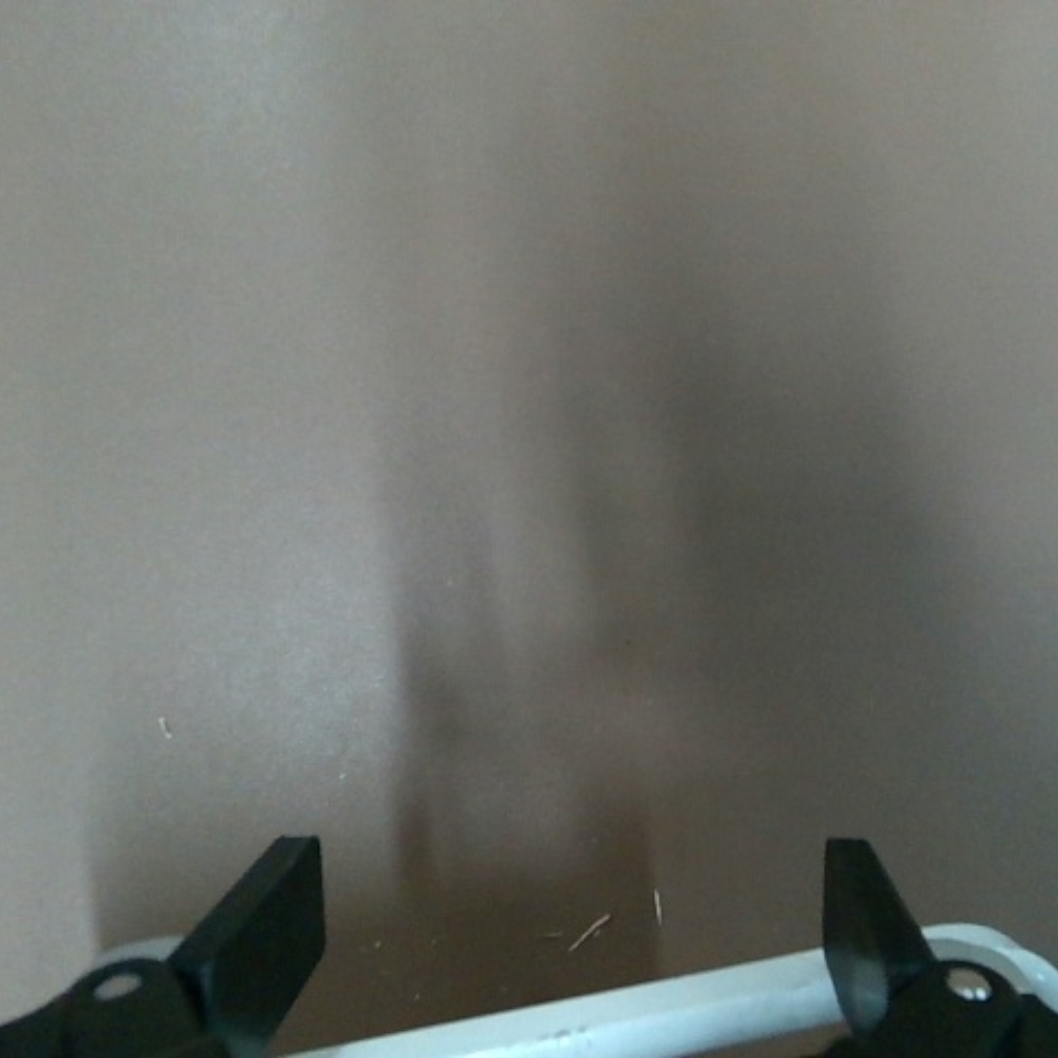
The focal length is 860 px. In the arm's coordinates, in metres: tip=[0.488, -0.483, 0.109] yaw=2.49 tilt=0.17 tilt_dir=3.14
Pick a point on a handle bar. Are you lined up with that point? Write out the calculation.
Handle bar: pixel (644, 1012)
Going straight down, the gripper lands at: (549, 732)
Error right in the picture ≈ 0.009 m
Error up in the picture ≈ -0.017 m
Picture right, in the arm's axes = (cos(yaw), sin(yaw)) = (cos(2.49), sin(2.49)) = (-0.795, 0.606)
Picture up, in the arm's axes = (-sin(yaw), cos(yaw)) = (-0.606, -0.795)
Move = error right × picture right + error up × picture up = 0.009 × (-0.795, 0.606) + (-0.017) × (-0.606, -0.795) = (0.003, 0.019) m
Goal = tip + move = (0.488, -0.483) + (0.003, 0.019) = (0.491, -0.464) m
Distance to move = √(0.003² + 0.019²) = 0.019 m
Lined up (within 0.02 m)? 0.019 < 0.02, so yes
